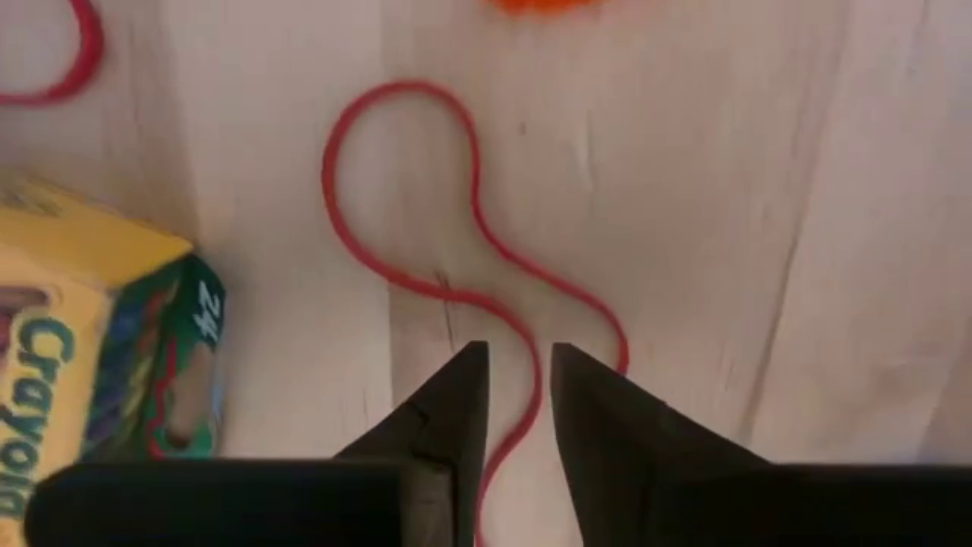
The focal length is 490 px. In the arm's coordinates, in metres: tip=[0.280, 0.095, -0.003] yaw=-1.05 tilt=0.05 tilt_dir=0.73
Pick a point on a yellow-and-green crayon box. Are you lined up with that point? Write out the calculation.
Yellow-and-green crayon box: at (88, 265)
Where the gripper would land: (525, 341)
Error right in the picture ≈ -0.082 m
Error up in the picture ≈ 0.025 m
Picture right, in the arm's axes = (cos(yaw), sin(yaw)) = (cos(-1.05), sin(-1.05)) = (0.498, -0.867)
Picture up, in the arm's axes = (-sin(yaw), cos(yaw)) = (0.867, 0.498)
Move = error right × picture right + error up × picture up = -0.082 × (0.498, -0.867) + 0.025 × (0.867, 0.498) = (-0.019, 0.084) m
New position = tip + move = (0.280, 0.095) + (-0.019, 0.084) = (0.261, 0.179) m
Distance to move = √((-0.019)² + 0.084²) = 0.086 m
Lined up (within 0.02 m)? 0.086 ≥ 0.02, so no
